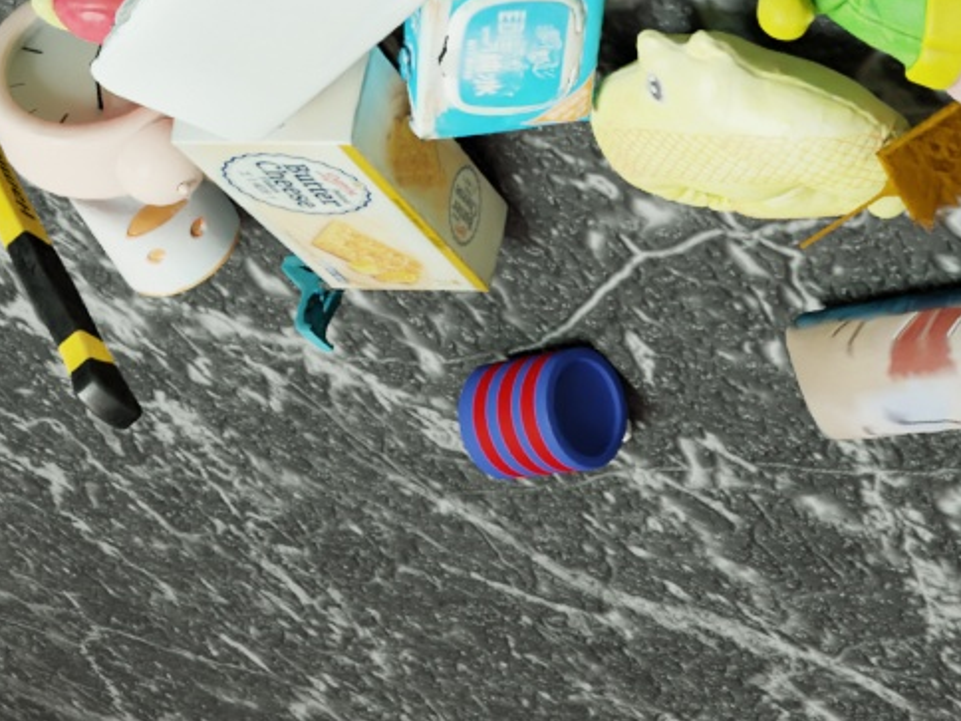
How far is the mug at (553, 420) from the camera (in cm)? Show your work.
Edge pixels: (457, 411), (627, 411)
Physical size ~ 10.7 cm
Size in the image = 627 - 457 = 170 px
Focal length ~ 1820 px
Distance from the camera = focal length * physical size / size in the image = 1820 * 10.7 / 170 = 114.6 cm
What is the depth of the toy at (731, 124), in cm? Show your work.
Edge pixels: (591, 120), (888, 179)
Physical size ~ 14.7 cm
Size in the image = sqrt((888 - 591)**2 + (179 - 120)**2) = 303 px
Distance from the camera = focal length * physical size / size in the image = 1820 * 14.7 / 303 = 88.3 cm
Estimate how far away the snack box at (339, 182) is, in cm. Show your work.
Edge pixels: (177, 124), (486, 289)
Physical size ~ 18.8 cm
Size in the image = sqrt((486 - 177)**2 + (289 - 124)**2) = 350 px
Distance from the camera = focal length * physical size / size in the image = 1820 * 18.8 / 350 = 97.8 cm
